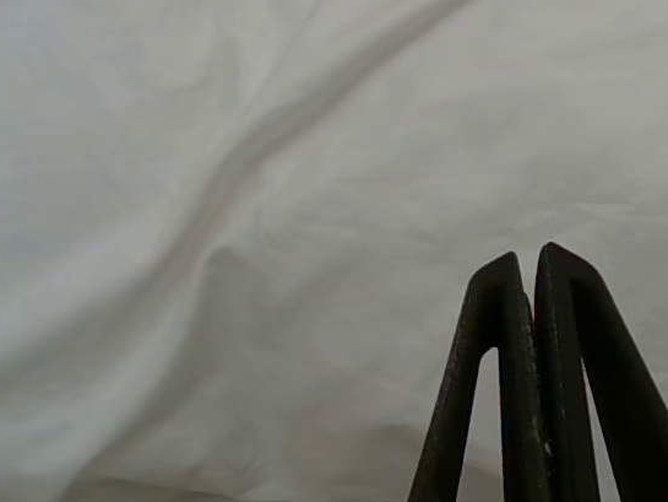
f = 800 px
Q1. How far does the point at (356, 31) sit from the point at (278, 428), in centimeters? Roughly is fine. Just the number.
A1. 17

Q2. Compare the point at (283, 248) with the point at (278, 428): which one is closer to the camera?
A2. point at (283, 248)

Q3. what is distance of the point at (356, 31) to the camera
Report lengths in centimeters. Roughly is fine. Just the number.
A3. 31

Q4. how much farther is the point at (144, 447) compared to the point at (495, 223)
Report lengths in centimeters. Roughly is fine. Just the number.
A4. 7

Q5. Guess how far the point at (86, 178) is from the lens. Report lengths in centimeters. Roughly is fine. Just the number.
A5. 32

